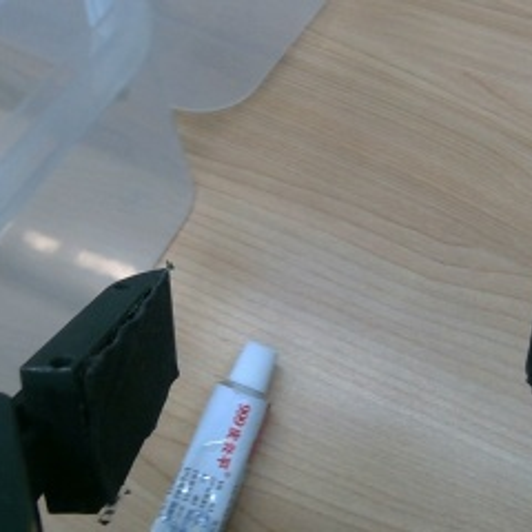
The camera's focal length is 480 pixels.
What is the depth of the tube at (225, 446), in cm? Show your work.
Actual size ≈ 1.9 cm
Edges: (196, 433), (247, 456)
Size in the image = √((247 − 196)² + (456 − 433)²) = 56 px
Depth = focal length × actual size / size in the image = 480 × 1.9 / 56 = 16.3 cm
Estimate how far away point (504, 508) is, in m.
0.171
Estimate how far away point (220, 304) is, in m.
0.202
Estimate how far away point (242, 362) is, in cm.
17.8
